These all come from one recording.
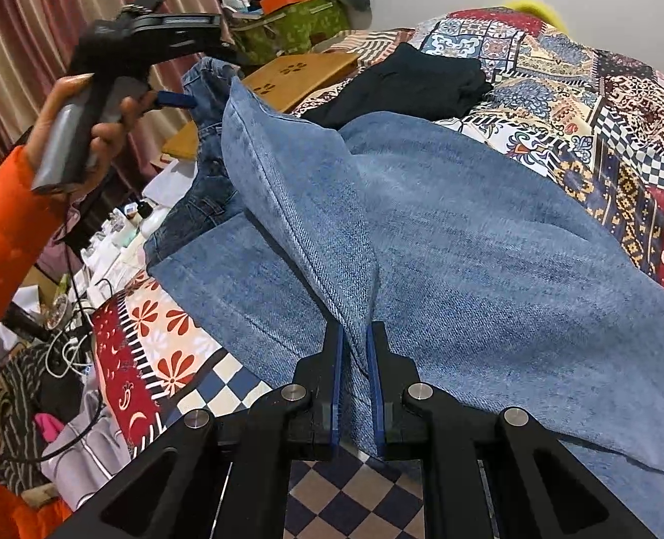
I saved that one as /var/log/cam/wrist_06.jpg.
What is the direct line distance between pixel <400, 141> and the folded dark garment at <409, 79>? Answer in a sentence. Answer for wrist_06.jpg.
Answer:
Taking depth into account, pixel <400, 141> and the folded dark garment at <409, 79> are 0.285 metres apart.
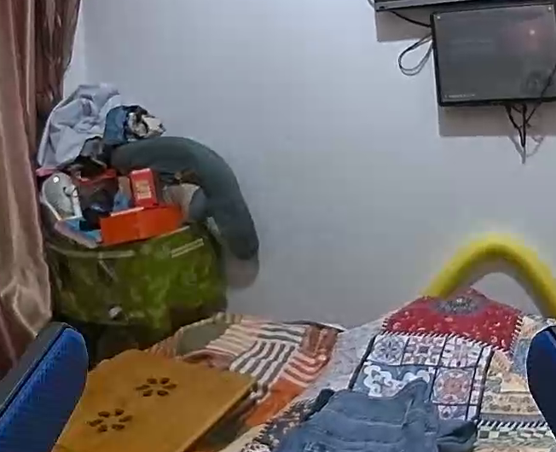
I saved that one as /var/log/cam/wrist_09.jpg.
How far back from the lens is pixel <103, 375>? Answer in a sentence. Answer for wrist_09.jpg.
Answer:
The camera sees pixel <103, 375> at a depth of 1.014 metres.
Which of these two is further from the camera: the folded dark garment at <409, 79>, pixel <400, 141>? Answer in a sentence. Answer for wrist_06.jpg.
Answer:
Checking the folded dark garment at <409, 79> against pixel <400, 141>, the farther from the camera turns out to be the folded dark garment at <409, 79>.
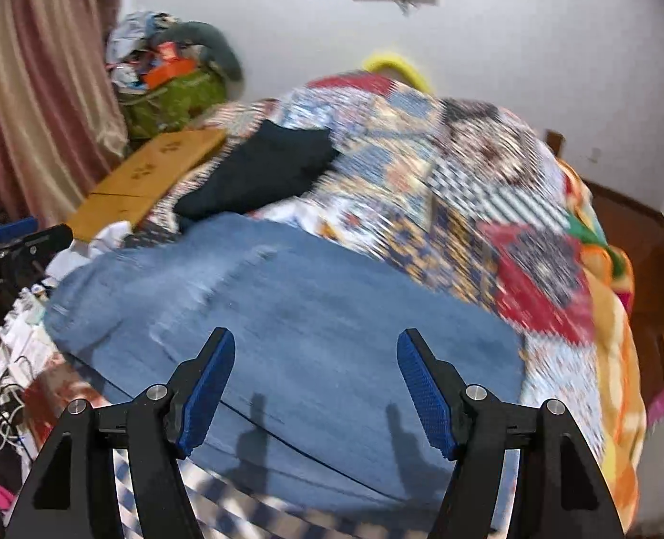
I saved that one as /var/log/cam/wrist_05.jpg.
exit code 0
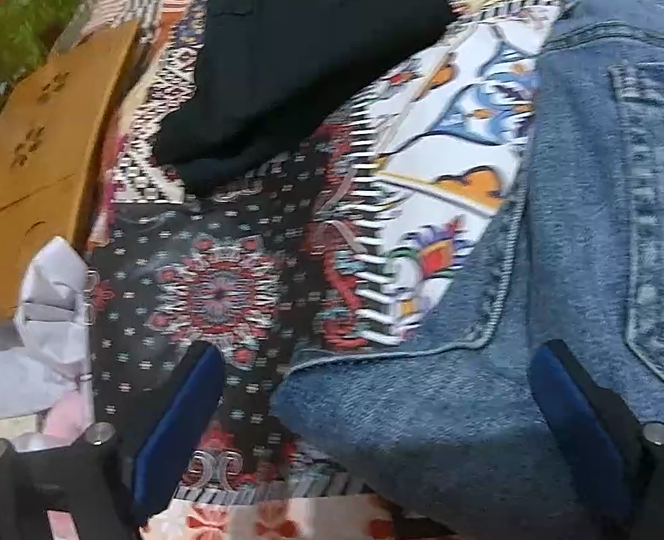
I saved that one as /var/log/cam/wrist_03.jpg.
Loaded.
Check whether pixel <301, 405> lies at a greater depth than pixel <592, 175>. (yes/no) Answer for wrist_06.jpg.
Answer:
no
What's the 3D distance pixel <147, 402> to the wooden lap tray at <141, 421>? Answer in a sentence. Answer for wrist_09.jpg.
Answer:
The distance of pixel <147, 402> from the wooden lap tray at <141, 421> is about 0.063 metres.
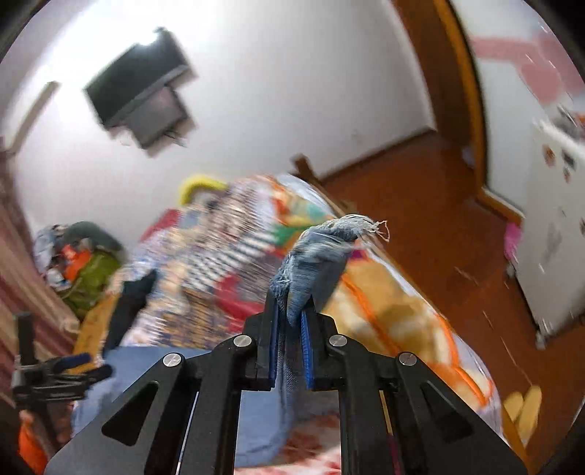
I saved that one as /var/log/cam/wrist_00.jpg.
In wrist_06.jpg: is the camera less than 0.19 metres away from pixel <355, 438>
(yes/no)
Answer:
yes
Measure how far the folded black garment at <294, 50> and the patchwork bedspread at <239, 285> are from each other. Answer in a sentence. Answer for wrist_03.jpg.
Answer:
The vector from the folded black garment at <294, 50> to the patchwork bedspread at <239, 285> has a length of 0.187 metres.
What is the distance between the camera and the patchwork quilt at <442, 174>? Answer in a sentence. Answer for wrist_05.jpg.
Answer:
The scene depth at the patchwork quilt at <442, 174> is 0.422 metres.
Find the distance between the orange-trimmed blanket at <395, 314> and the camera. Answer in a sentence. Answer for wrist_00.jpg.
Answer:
The orange-trimmed blanket at <395, 314> lies at roughly 0.287 metres from the camera.
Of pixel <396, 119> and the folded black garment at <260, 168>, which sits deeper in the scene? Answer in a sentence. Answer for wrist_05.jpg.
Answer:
Comparing how far pixel <396, 119> and the folded black garment at <260, 168> are from the camera, the farther is pixel <396, 119>.
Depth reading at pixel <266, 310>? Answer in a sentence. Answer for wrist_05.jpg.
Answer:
Relative to the camera, pixel <266, 310> sits at a depth of 0.212 metres.
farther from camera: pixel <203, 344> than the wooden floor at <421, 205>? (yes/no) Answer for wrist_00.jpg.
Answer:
no
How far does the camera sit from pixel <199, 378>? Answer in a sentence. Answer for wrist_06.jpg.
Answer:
The scene depth at pixel <199, 378> is 0.145 metres.
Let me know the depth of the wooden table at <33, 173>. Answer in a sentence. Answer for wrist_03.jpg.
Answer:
The wooden table at <33, 173> lies at roughly 0.463 metres from the camera.
